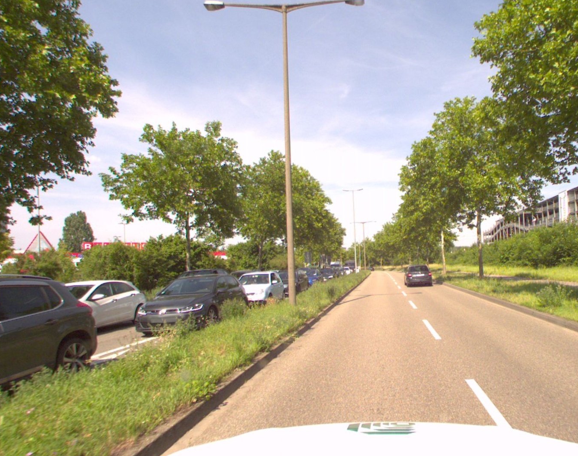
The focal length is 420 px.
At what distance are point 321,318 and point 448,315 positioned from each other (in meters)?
3.62

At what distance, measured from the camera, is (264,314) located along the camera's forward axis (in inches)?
420

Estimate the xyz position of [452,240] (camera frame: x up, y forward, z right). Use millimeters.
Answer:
(-1596, 54279, 22481)

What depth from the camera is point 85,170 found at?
55.5 feet

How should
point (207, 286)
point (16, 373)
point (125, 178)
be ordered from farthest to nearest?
point (125, 178) → point (207, 286) → point (16, 373)

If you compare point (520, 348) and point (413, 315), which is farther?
point (413, 315)

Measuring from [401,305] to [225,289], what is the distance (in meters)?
6.17

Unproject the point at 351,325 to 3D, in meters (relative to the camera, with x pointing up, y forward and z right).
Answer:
(-2.45, 10.35, 1.62)

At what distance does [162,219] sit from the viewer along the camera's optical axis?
80.6ft

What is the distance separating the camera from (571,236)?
33016 mm

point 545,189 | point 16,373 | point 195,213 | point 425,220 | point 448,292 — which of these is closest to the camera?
point 16,373

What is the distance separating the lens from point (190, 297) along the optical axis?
10.9 meters

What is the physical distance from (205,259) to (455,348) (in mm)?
38577

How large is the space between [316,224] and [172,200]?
1139 inches

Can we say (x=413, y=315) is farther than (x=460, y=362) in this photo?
Yes

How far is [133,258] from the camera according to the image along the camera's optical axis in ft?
104

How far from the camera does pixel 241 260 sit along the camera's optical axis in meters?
62.4

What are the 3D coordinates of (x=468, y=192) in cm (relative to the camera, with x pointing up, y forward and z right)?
(208, 2273, 1040)

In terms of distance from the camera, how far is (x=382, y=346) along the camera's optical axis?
7212mm

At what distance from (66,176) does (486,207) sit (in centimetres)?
1975

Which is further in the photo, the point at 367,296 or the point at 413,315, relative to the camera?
the point at 367,296

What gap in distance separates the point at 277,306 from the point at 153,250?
2750 centimetres

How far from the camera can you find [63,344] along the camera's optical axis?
6.41m
